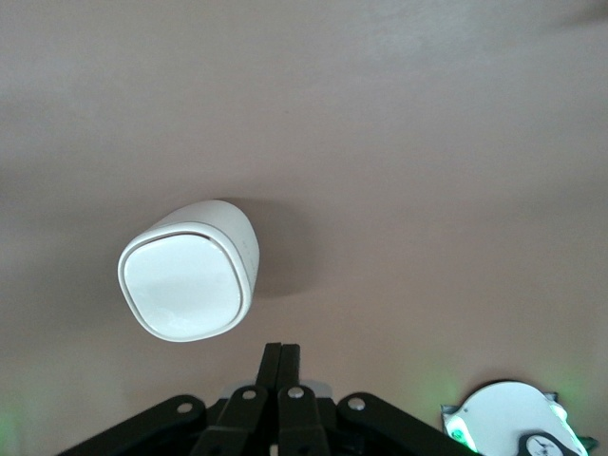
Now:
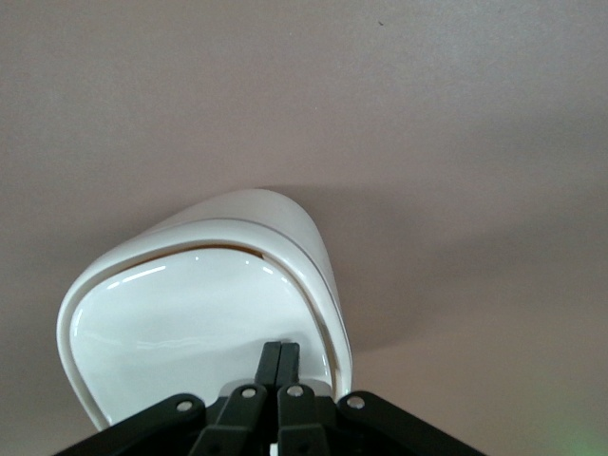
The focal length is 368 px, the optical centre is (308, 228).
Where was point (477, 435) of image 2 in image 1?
[350, 349]
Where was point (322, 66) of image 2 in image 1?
[253, 133]
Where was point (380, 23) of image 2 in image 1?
[285, 112]
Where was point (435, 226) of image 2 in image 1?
[319, 223]
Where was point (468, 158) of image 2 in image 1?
[336, 186]
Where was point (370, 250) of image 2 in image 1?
[282, 235]
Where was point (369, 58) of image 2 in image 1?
[279, 130]
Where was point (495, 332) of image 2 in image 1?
[357, 286]
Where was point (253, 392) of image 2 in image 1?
on the gripper
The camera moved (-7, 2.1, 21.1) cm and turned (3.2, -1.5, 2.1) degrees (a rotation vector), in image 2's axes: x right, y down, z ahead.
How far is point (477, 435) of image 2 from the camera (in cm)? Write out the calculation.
In image 1: (350, 349)
Lens distortion: small
Corrected for the turn = (350, 349) rotated by (-3.2, 1.5, -2.1) degrees = (366, 371)
Parallax in x = 366 - 477 = -111 px
Pixels from centre = 366 - 308 = 58 px
Depth = (focal length * move right - pixels from centre * move ahead) / parallax = (368 * (-7) - 58 * 21.1) / (-111) = (-2576 - 1223.8) / (-111) = -3799.8 / (-111) = 34.2 cm
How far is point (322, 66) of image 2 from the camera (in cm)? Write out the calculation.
In image 1: (253, 133)
Lens distortion: small
Corrected for the turn = (253, 133) rotated by (-3.2, 1.5, -2.1) degrees = (260, 157)
Parallax in y = 157 - 66 = 91 px
Pixels from centre = 157 - 228 = -71 px
Depth = (focal length * move down - pixels from centre * move ahead) / parallax = (368 * 2.1 - (-71) * 21.1) / 91 = (772.8 - (-1498.1)) / 91 = 2270.9 / 91 = 25.0 cm
